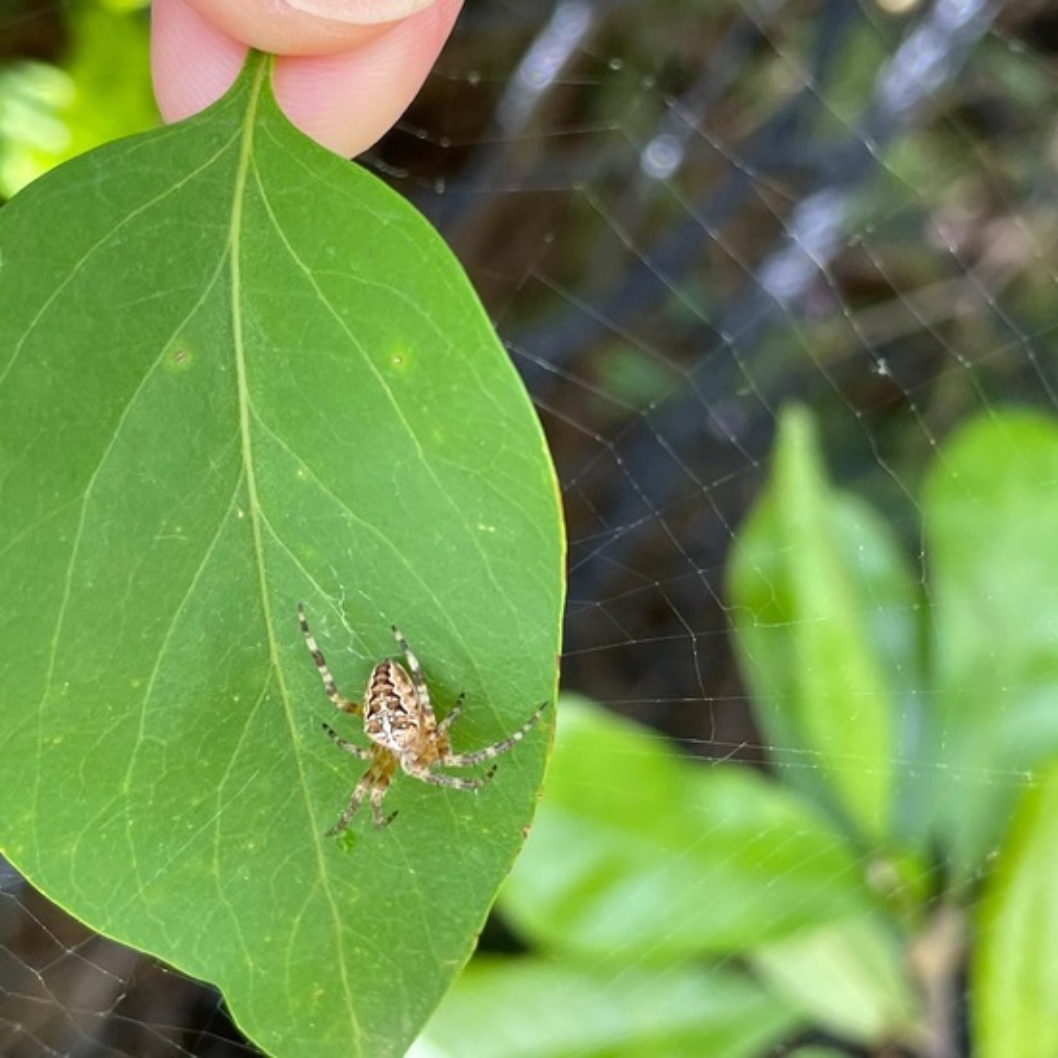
- object width the green leaf at (826, 629): 2 cm.
- longest extent of the green leaf at (826, 629): 5 cm.
- the brown patterned spider at (401, 731) or the green leaf at (826, 629) in front: The brown patterned spider.
